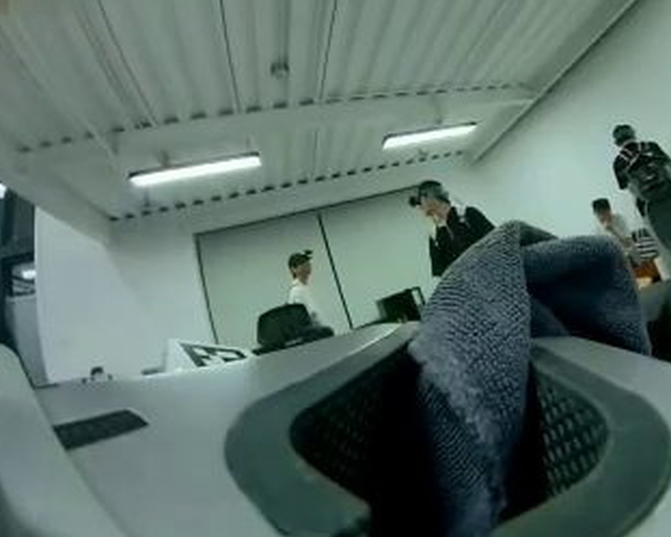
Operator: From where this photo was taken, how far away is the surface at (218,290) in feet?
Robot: about 14.8 ft
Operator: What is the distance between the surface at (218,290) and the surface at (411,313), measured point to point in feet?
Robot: about 8.1 ft
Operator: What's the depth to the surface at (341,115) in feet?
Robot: about 9.4 ft
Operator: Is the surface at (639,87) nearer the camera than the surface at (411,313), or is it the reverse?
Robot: the surface at (639,87)
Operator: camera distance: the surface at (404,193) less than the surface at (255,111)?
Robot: no
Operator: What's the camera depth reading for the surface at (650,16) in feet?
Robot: about 4.7 ft
